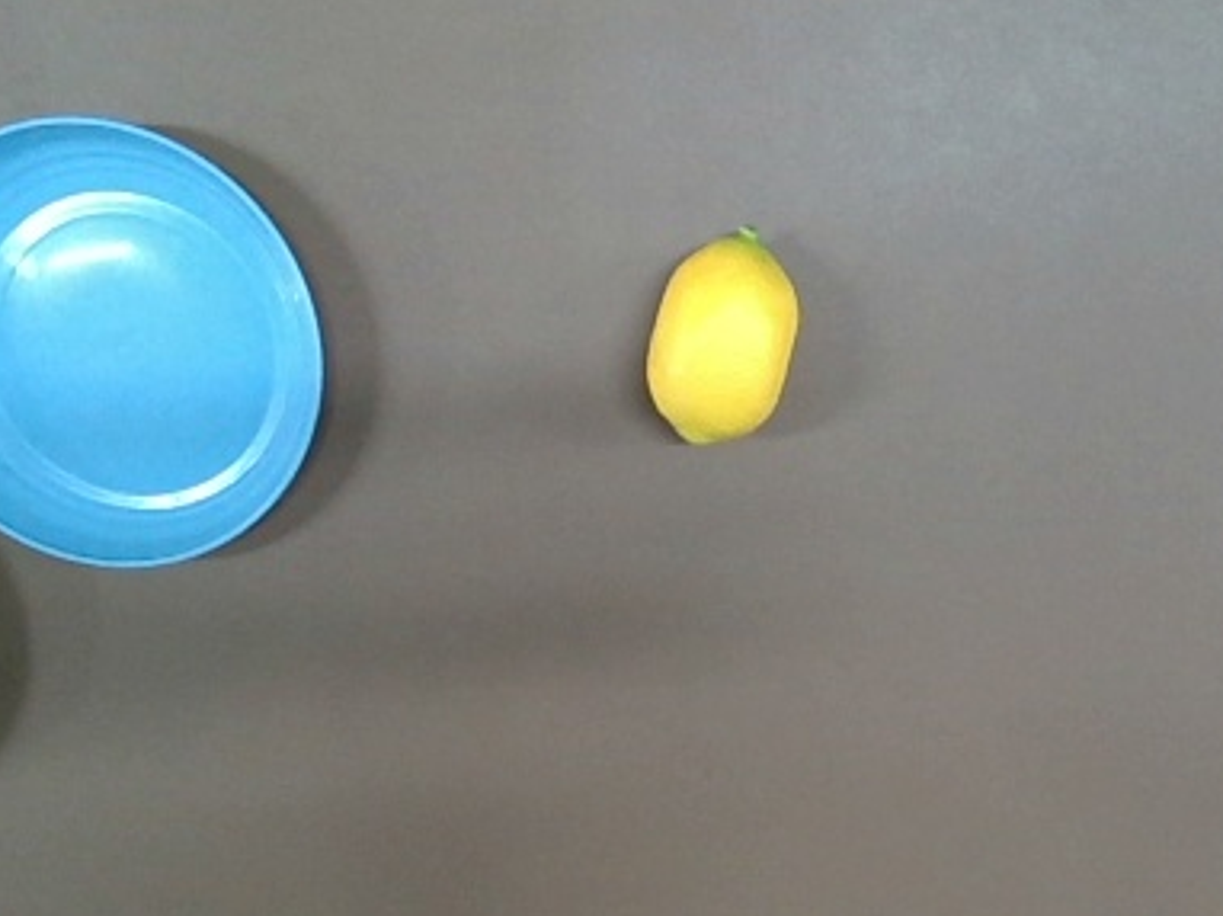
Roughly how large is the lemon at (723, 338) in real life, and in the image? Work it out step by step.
Physical size ≈ 9.5 cm
Edges: (697, 442), (751, 227)
Size in pixels = √((751 − 697)² + (442 − 227)²) = 222 px
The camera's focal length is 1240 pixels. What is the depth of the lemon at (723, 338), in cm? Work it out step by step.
Depth = focal length × physical size ÷ size in pixels = 1240 × 9.5 ÷ 222 = 53.1 cm
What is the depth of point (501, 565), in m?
0.593
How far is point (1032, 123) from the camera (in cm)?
54.0
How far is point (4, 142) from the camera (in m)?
0.528
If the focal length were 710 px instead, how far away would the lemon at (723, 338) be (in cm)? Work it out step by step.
Depth = focal length × physical size ÷ size in pixels = 710 × 9.5 ÷ 222 = 30.4 cm
